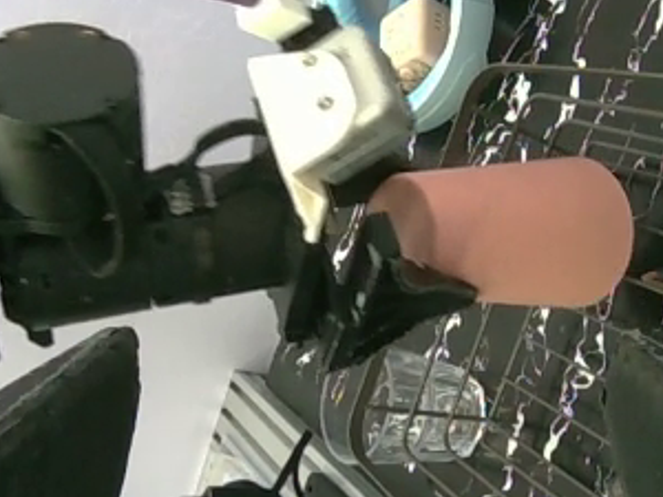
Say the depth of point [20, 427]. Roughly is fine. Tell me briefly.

About 10 centimetres from the camera.

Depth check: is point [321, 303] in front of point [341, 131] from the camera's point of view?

no

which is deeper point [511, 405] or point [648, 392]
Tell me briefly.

I think point [511, 405].

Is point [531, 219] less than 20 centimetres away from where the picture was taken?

no

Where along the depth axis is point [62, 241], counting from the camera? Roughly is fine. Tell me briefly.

Depth: 33 centimetres.

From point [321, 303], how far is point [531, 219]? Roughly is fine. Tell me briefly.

I'd say 11 centimetres.

